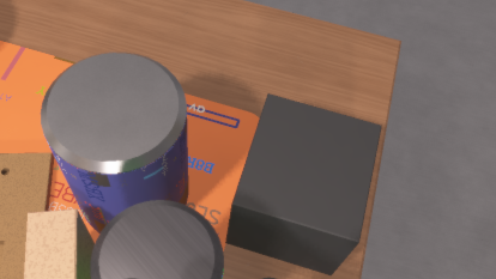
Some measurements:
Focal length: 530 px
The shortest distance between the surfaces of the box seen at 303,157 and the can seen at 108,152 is 1.3 inches.
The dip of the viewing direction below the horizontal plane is 59°.
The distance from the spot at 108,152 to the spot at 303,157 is 4.5 inches.
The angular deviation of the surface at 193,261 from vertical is 90°.
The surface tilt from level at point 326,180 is 0°.
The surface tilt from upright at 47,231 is 90°.
